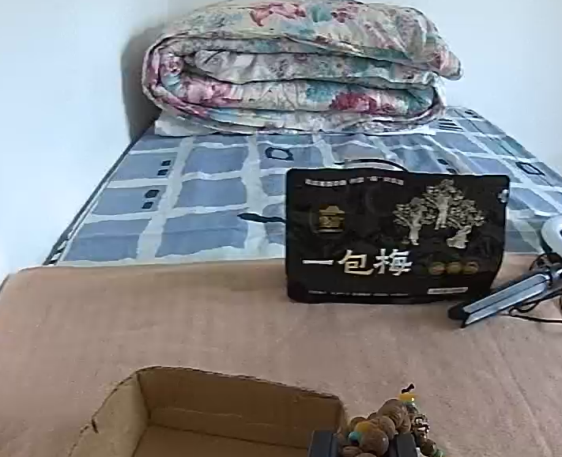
Q: From this vantage point, how far off is the point at 49,345? Roughly is fine.
A: 46 centimeters.
Q: How far into the scene is the cardboard box @ 121,426, counting from the camera? Roughly is fine.
A: 33 centimeters.
Q: What's the straight distance from the cardboard box @ 121,426 over to the bed @ 516,394? Roughly is fine.
A: 35 centimeters.
Q: Of the two, the bed @ 516,394 and the point at 67,171, which is closest to the camera?
A: The bed @ 516,394.
Q: Taking the point at 101,443 as the closer one, how much farther is the point at 36,421? Roughly is fine.
A: 7 centimeters.
Q: Depth estimate for the point at 254,375, please. Roughly is fine.
A: 43 centimeters.
Q: Give me the range from the camera to the point at 194,380. Roughly is fine.
A: 35 centimeters.
